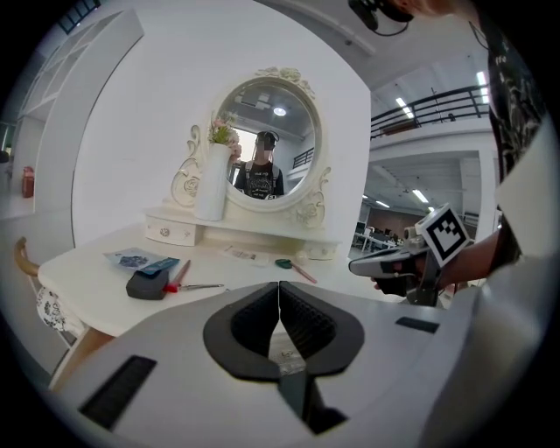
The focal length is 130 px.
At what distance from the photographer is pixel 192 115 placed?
1.252 ft

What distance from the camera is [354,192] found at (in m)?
0.714

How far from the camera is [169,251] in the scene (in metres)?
0.297

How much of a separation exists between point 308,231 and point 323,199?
17.5 centimetres

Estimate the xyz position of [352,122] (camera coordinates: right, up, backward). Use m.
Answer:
(0.442, 0.588, -0.628)

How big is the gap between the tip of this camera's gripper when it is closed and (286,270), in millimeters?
287

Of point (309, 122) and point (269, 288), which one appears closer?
point (269, 288)

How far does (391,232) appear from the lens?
436.8cm

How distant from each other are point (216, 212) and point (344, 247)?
72.8cm

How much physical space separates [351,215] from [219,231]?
71.6cm

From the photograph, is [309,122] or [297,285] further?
[309,122]

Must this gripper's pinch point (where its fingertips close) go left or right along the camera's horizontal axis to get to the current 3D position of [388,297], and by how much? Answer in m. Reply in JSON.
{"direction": "right", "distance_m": 0.328}

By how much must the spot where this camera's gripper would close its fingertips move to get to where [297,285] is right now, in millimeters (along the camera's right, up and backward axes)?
(7, 2, 13)

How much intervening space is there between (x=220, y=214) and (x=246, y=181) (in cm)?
18.0

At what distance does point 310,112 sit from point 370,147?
3.113 metres

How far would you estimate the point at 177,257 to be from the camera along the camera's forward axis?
0.285 meters

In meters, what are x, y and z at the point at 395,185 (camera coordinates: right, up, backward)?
(3.700, 1.125, -3.328)

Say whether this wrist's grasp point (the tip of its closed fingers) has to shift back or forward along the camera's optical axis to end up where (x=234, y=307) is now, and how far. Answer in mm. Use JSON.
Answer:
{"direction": "back", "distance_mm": 43}

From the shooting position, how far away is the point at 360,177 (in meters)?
0.721

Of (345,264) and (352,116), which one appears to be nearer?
(345,264)

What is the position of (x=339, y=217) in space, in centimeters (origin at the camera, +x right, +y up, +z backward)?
(33.8, 1.6, -69.1)

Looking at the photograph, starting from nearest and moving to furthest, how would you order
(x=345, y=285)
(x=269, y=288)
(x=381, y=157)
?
1. (x=269, y=288)
2. (x=345, y=285)
3. (x=381, y=157)

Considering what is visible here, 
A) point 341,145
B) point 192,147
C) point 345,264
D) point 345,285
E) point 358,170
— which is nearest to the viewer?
point 345,285

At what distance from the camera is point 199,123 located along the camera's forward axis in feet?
1.282

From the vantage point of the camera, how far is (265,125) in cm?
50.3

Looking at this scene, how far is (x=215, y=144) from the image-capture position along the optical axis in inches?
13.84

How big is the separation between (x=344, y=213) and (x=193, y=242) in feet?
2.390
